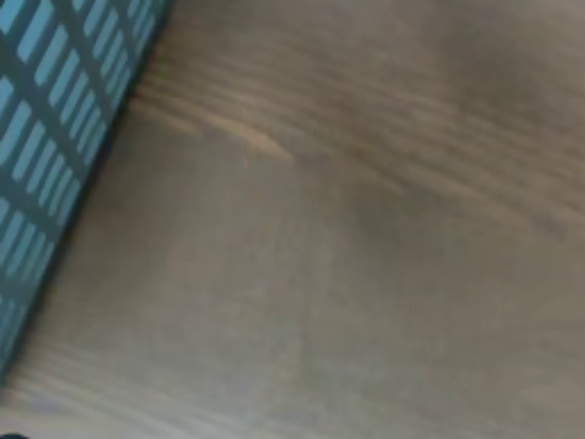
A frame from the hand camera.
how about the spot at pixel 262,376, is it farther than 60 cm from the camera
no
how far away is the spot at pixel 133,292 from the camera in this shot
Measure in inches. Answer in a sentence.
In this image, the depth of the spot at pixel 133,292 is roughly 18.3 in.
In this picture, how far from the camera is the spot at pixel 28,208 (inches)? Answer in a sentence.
The spot at pixel 28,208 is at a depth of 14.2 in.
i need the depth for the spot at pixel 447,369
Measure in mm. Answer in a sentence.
In this image, the depth of the spot at pixel 447,369 is roughly 447 mm.
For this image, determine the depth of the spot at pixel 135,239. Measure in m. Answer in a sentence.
The spot at pixel 135,239 is at a depth of 0.473 m.
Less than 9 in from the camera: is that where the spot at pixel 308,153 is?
no
